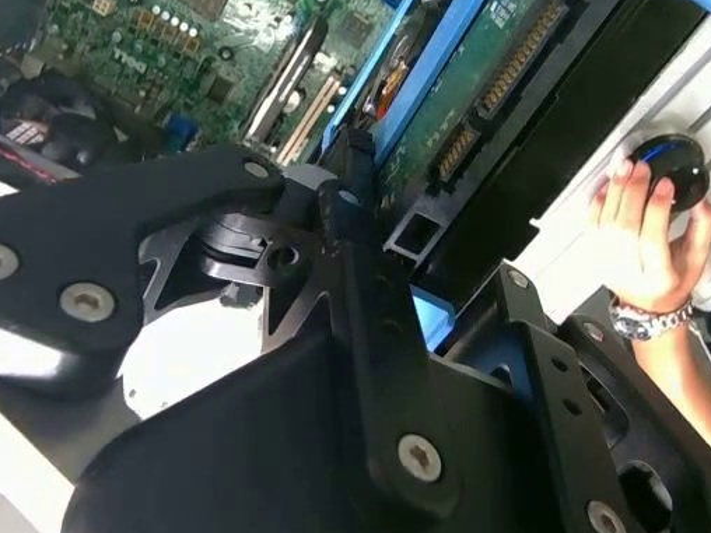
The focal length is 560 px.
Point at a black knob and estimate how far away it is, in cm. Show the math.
Pixel: (671, 164)
Edge pixels: (655, 137), (696, 202)
Span in the image = sqrt((696 - 655)^2 + (202 - 137)^2) = 77 px
Physical span: about 6.1 cm
Depth = focal length * physical span / span in the image = 560 * 6.1 / 77 = 44.4 cm
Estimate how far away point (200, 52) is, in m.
0.422
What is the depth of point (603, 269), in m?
0.499
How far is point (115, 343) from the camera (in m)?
0.064
